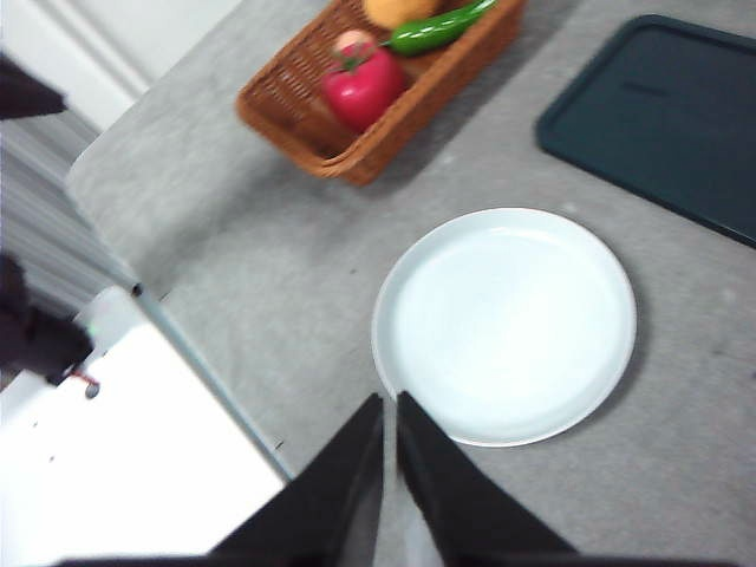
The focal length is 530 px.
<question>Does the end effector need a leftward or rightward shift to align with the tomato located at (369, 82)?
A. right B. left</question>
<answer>B.</answer>
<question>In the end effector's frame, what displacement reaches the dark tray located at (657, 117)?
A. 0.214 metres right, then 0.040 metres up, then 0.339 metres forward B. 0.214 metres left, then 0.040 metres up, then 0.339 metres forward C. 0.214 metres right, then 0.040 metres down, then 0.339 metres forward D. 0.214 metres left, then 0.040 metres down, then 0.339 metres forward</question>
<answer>A.</answer>
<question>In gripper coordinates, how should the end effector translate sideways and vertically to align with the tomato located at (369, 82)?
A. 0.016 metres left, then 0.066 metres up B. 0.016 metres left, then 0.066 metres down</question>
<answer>A.</answer>
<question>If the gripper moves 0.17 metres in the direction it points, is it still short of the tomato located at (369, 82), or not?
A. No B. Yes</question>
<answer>B.</answer>
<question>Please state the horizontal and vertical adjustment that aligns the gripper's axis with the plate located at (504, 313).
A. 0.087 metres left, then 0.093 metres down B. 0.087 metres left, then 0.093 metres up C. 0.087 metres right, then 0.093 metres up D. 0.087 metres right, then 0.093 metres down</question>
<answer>D.</answer>
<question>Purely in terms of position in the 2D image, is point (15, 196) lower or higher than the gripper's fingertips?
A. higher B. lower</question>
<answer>A.</answer>
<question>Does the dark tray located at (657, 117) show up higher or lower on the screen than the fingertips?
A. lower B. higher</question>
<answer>B.</answer>
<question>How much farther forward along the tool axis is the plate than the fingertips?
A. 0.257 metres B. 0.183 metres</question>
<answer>A.</answer>
